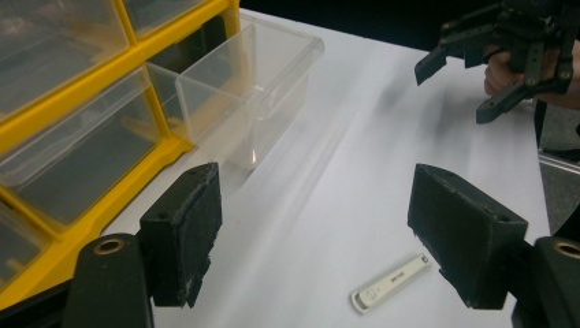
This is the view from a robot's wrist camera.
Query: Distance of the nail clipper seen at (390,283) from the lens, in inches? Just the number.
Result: 8.7
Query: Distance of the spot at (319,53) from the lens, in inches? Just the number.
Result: 10.9
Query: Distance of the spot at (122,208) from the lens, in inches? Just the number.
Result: 10.5
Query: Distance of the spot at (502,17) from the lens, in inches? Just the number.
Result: 11.6
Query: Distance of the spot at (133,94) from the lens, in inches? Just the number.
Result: 8.8
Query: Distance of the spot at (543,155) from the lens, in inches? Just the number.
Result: 45.6
